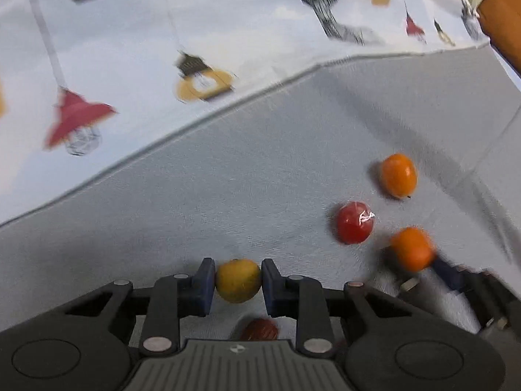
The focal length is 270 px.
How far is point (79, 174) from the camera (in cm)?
21.2
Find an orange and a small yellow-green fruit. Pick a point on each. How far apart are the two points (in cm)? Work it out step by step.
Orange: pixel (397, 170), depth: about 21.3 cm
Small yellow-green fruit: pixel (238, 279), depth: about 13.4 cm
Gap in the image plane: about 15.5 cm
Depth gap = 21.3 - 13.4 = 7.9 cm
Straight-line distance = sqrt(gap in the image plane^2 + depth gap^2) = sqrt(15.5^2 + 7.9^2) = 17.4 cm
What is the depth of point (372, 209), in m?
0.214
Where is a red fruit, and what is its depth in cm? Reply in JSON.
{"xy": [354, 217], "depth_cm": 19.7}
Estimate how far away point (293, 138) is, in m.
0.240
